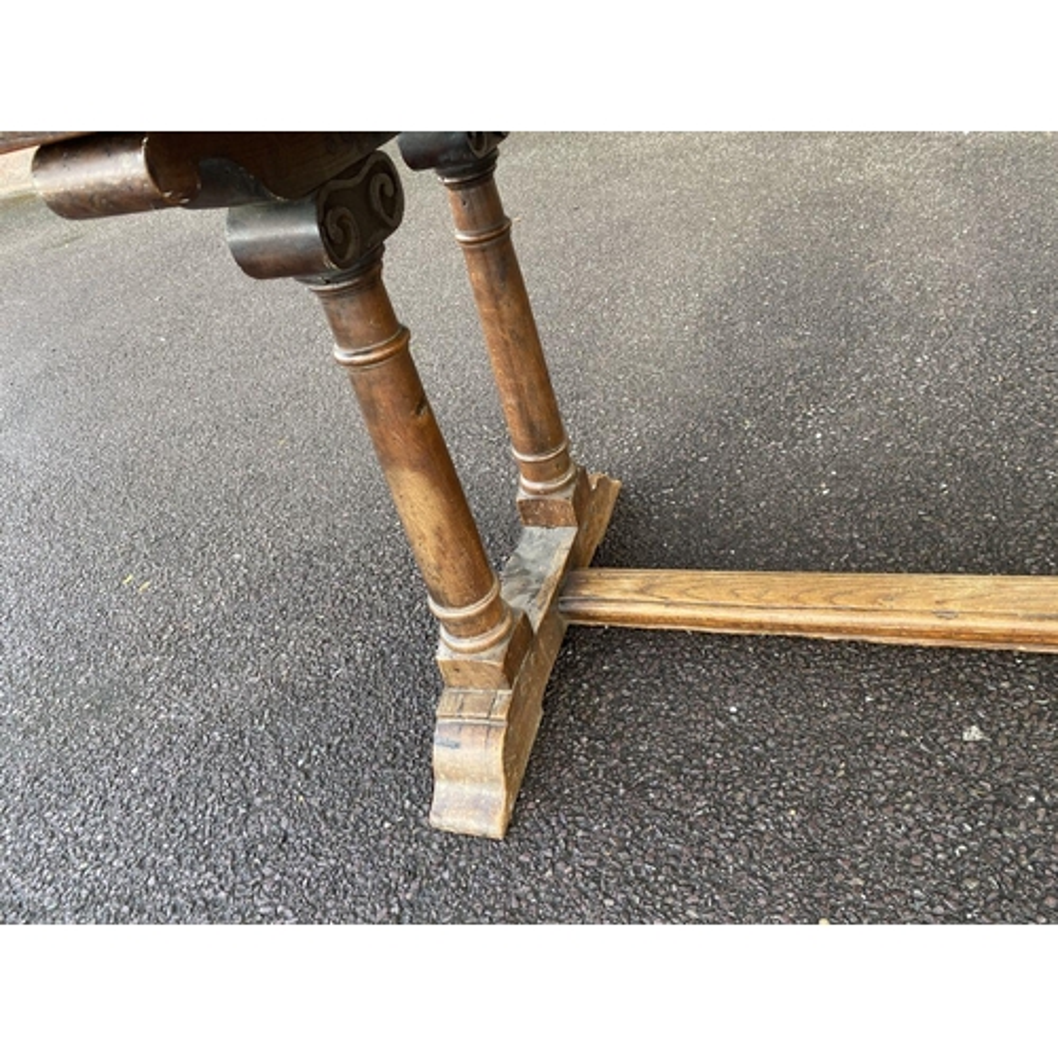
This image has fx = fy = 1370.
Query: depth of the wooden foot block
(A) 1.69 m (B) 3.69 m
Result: A
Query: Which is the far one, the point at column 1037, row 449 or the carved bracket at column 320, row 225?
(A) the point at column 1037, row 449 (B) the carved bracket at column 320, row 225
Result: A
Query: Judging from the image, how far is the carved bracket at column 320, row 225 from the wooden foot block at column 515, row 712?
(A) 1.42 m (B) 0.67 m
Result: B
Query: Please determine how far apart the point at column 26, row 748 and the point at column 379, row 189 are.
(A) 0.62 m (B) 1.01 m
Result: B
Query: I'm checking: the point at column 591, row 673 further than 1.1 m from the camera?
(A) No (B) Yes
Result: B
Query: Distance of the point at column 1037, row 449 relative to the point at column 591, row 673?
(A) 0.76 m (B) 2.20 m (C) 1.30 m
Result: A
